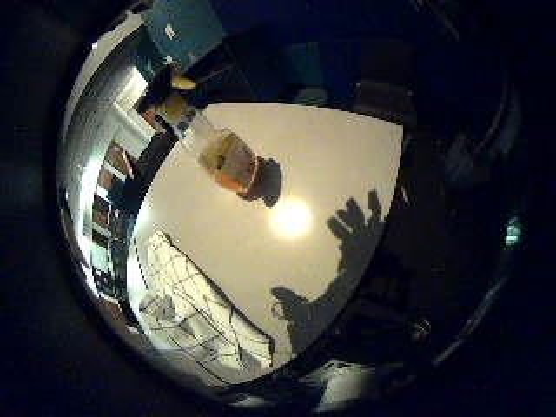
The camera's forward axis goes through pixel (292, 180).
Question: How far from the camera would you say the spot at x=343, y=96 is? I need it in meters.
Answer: ~1.151 m

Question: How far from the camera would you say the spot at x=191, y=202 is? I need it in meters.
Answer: ~0.276 m

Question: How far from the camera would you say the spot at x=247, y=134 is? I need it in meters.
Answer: ~0.327 m

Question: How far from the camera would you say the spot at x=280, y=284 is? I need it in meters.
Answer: ~0.151 m

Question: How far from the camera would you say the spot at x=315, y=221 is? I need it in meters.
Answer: ~0.182 m

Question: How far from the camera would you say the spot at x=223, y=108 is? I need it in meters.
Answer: ~0.483 m

